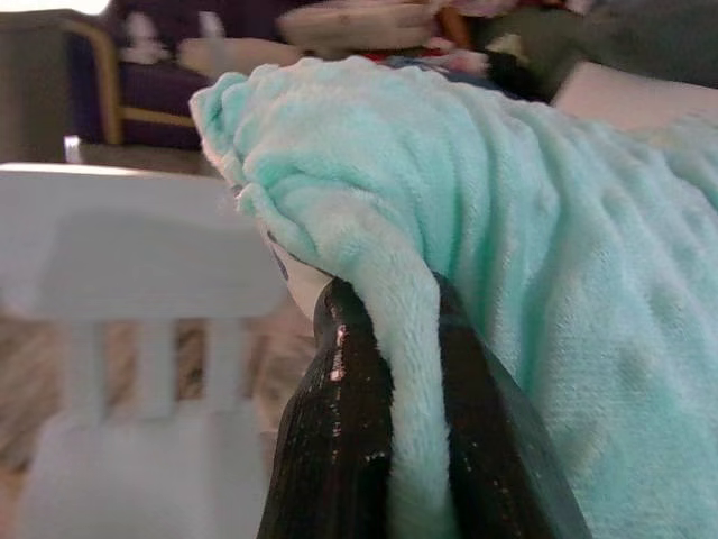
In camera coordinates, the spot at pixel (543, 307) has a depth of 9 centimeters.
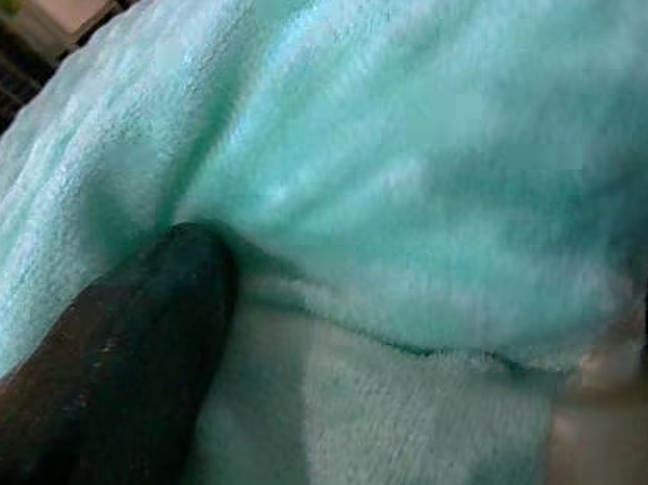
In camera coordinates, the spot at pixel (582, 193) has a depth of 7 centimeters.
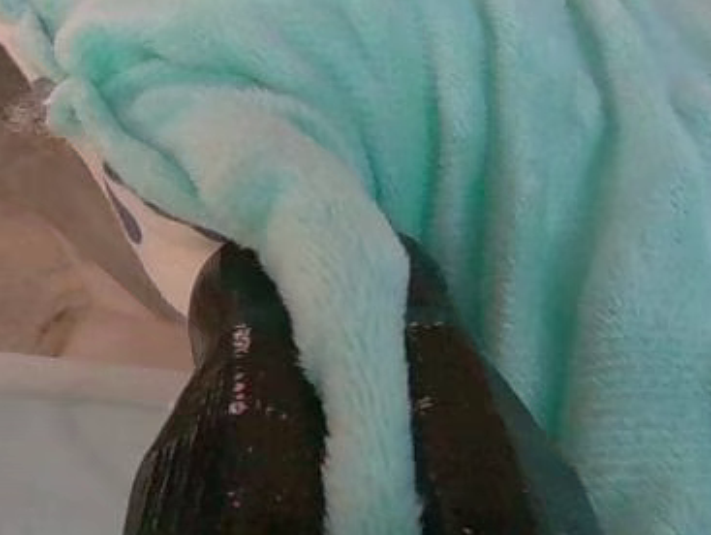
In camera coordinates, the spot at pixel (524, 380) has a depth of 9 centimeters.
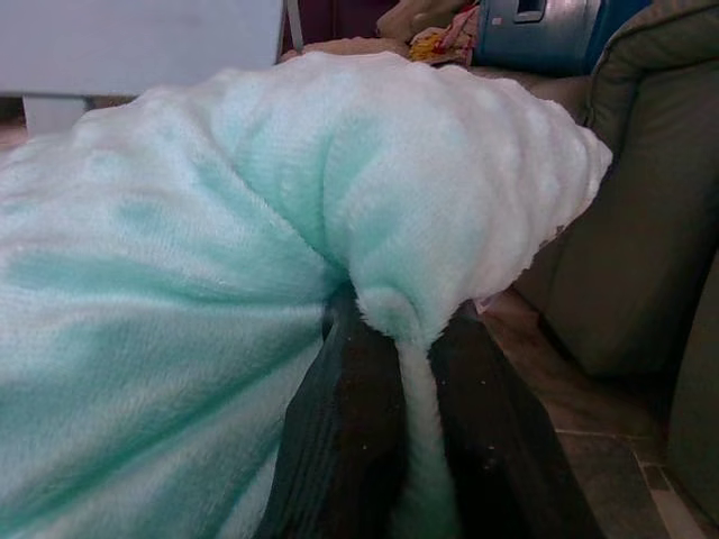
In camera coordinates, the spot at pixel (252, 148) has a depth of 9 centimeters.
